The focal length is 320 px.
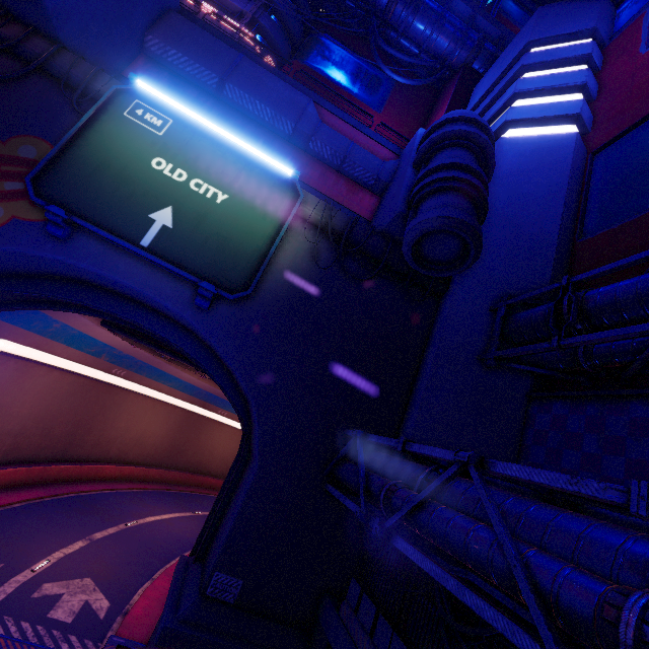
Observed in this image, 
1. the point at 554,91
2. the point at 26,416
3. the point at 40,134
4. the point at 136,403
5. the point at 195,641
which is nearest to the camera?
the point at 195,641

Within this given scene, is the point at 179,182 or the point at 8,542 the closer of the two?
the point at 179,182

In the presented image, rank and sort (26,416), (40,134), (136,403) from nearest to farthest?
(40,134) → (26,416) → (136,403)

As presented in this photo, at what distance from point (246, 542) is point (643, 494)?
10.4 meters

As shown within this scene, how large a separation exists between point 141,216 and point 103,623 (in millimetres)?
16750

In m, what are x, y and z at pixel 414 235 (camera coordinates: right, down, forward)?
(3.02, -2.99, 10.92)

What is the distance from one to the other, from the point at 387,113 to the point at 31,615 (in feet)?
132

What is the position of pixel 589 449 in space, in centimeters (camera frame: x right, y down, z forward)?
(709, 335, 867)

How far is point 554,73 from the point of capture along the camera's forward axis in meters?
18.0

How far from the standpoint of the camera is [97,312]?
1471cm

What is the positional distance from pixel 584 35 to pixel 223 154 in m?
22.8

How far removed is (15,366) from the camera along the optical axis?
18250 millimetres

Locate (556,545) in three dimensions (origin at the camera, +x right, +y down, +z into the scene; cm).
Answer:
(346, 330, 485)

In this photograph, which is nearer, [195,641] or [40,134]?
[195,641]

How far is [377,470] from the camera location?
34.0 ft

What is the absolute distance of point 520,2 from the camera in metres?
33.8

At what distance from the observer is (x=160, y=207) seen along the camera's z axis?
11289 millimetres

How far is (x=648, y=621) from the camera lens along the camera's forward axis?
9.95 feet

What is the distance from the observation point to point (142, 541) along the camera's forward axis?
2152 cm

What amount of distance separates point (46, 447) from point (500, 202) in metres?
32.3

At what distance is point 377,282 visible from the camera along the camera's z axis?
13953 mm

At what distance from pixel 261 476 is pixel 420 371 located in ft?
23.9
